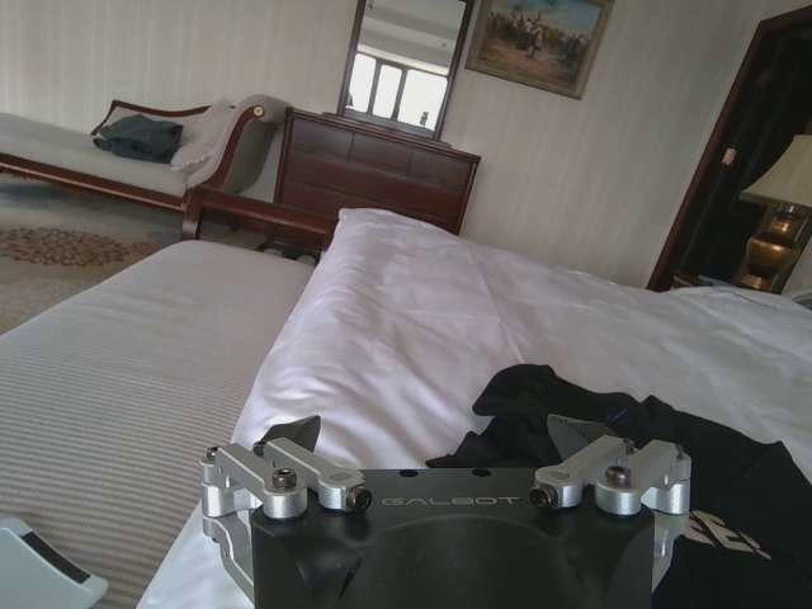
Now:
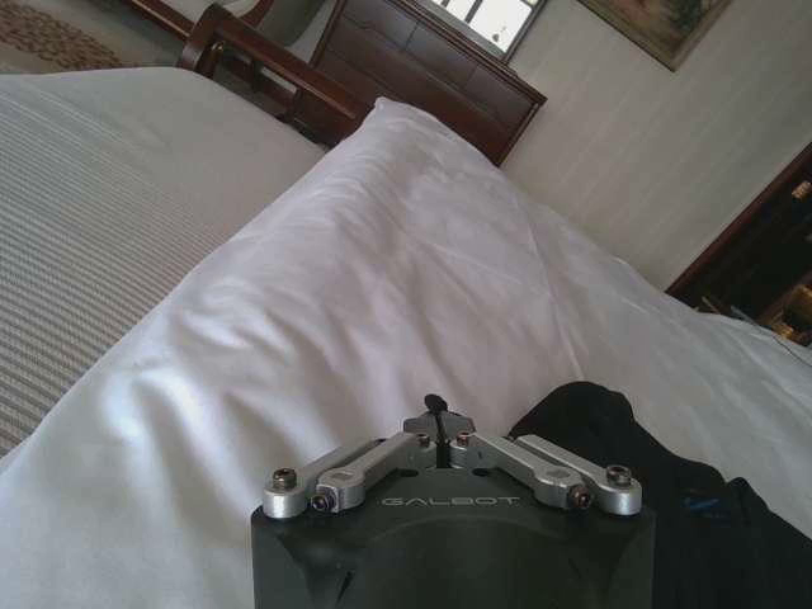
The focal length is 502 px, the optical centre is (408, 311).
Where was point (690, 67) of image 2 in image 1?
[592, 92]
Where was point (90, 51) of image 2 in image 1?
[97, 245]
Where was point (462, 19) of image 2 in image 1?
[389, 117]
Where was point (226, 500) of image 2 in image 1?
[327, 453]
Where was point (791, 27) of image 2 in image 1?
[659, 36]
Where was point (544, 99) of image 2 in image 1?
[479, 158]
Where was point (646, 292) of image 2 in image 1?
[597, 291]
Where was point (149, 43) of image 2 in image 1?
[138, 222]
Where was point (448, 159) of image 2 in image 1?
[407, 242]
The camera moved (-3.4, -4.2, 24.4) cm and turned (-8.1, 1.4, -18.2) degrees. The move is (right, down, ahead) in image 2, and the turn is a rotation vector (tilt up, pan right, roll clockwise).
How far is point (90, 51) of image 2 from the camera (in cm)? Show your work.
Match in image 1: (97, 245)
Lens distortion: small
Without the rotation = (97, 245) rotated by (8.1, -1.4, 18.2) degrees = (116, 67)
Parallax in x = 116 − 90 = 26 px
Pixels from centre = 116 − 408 = -292 px
Depth = (focal length × move right − pixels from centre × move ahead) ÷ parallax = (502 × (-3.4) − (-292) × 24.4) ÷ 26 = (-1706.8 − (-7124.8)) ÷ 26 = 5418 ÷ 26 = 208.4 cm
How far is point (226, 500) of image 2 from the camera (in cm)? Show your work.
Match in image 1: (327, 453)
Lens distortion: small
Without the rotation = (327, 453) rotated by (8.1, -1.4, 18.2) degrees = (288, 347)
Parallax in y = 347 − 500 = -153 px
Pixels from centre = 347 − 311 = 36 px
Depth = (focal length × move down − pixels from centre × move ahead) ÷ parallax = (502 × (-4.2) − 36 × 24.4) ÷ (-153) = (-2108.4 − 878.4) ÷ (-153) = -2986.8 ÷ (-153) = 19.5 cm
